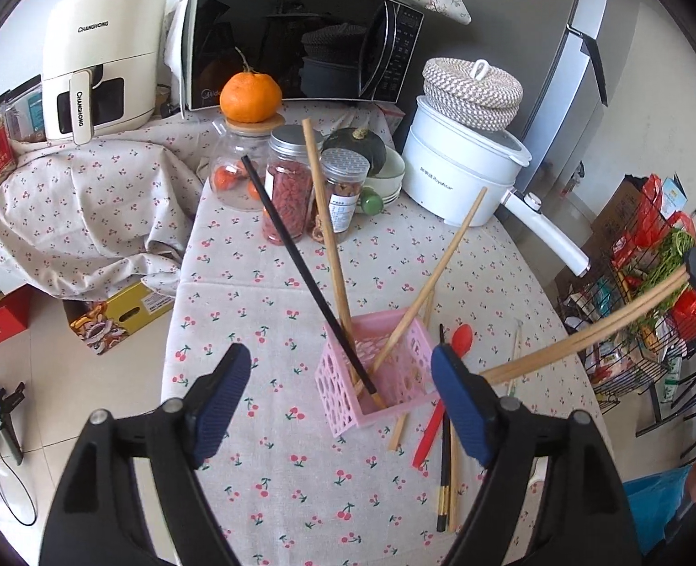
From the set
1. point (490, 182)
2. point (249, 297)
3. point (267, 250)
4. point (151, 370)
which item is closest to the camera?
point (249, 297)

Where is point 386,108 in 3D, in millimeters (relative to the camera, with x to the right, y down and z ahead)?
(107, -464, 641)

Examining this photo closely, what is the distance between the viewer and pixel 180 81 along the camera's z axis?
0.283 m

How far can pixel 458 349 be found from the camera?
1.036 feet

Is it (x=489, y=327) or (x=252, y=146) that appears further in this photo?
(x=489, y=327)

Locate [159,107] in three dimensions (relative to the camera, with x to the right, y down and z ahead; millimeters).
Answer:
(-350, -326, 360)

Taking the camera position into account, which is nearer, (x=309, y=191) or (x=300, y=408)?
(x=300, y=408)

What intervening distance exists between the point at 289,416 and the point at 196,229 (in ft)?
0.889

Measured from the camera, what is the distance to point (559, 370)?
0.332 meters

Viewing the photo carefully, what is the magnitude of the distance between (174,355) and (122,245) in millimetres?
340

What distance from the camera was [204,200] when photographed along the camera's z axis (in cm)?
37.8

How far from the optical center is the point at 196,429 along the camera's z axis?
0.202ft

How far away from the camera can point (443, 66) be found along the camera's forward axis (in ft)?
1.052

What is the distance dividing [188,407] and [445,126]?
17.68 inches

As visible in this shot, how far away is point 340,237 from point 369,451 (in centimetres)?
27.0

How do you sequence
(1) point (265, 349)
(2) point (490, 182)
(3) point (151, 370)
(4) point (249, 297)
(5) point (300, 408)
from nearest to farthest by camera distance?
(5) point (300, 408) < (1) point (265, 349) < (4) point (249, 297) < (2) point (490, 182) < (3) point (151, 370)

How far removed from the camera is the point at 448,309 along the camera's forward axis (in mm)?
364

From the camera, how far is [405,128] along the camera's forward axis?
0.715 metres

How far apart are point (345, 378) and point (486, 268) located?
369mm

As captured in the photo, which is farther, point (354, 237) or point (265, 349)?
point (354, 237)

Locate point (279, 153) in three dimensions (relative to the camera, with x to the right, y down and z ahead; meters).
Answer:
(-0.069, -0.131, 0.258)

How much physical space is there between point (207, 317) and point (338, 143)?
0.300m

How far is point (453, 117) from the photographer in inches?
13.88
